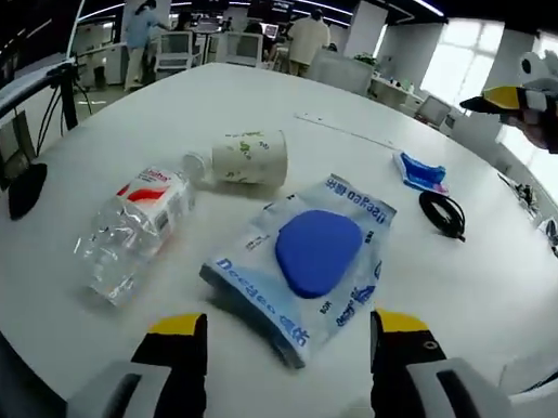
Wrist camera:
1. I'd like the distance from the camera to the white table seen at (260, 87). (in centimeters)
64.5 centimeters.
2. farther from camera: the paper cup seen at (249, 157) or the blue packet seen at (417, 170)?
The blue packet.
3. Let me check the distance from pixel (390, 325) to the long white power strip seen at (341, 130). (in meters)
0.478 meters.
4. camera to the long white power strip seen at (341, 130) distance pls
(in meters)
0.493 meters.
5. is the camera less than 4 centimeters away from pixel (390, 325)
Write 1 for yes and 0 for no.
0
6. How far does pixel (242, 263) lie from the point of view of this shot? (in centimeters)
18.3 centimeters.
